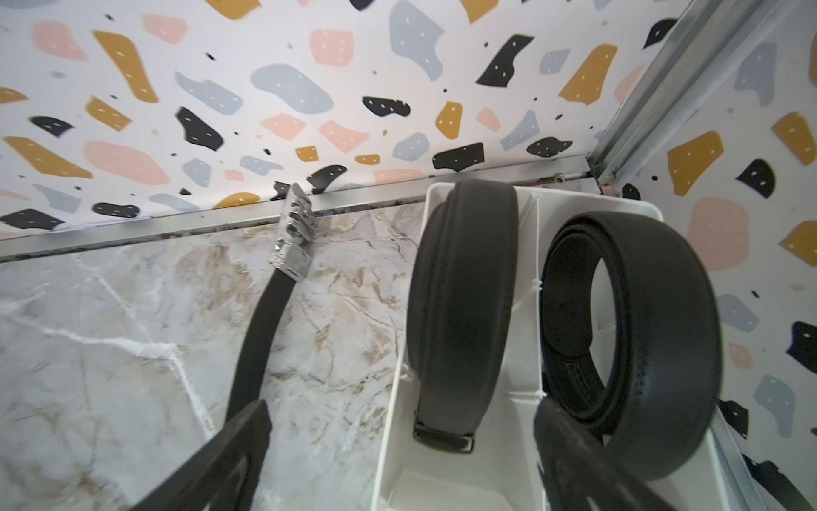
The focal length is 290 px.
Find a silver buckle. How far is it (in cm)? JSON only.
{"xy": [290, 258], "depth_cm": 25.0}
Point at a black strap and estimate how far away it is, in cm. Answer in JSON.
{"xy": [251, 364], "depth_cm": 22.5}
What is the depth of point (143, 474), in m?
0.224
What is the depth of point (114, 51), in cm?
19.6
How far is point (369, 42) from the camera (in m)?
0.206
